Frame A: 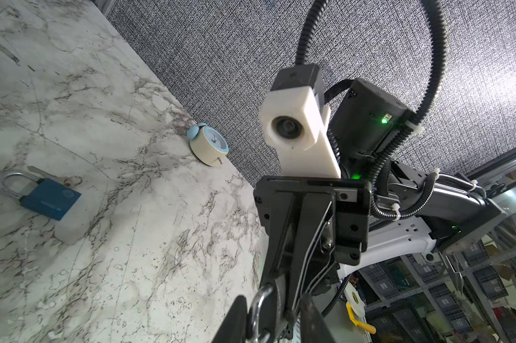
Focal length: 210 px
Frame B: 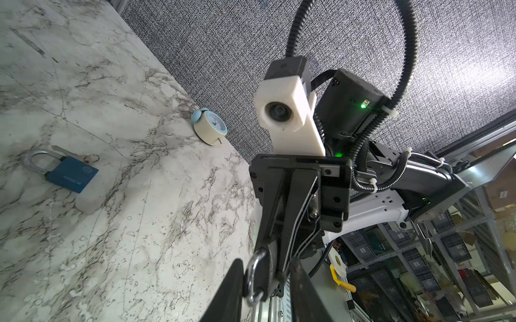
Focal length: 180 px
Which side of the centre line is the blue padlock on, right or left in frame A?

left

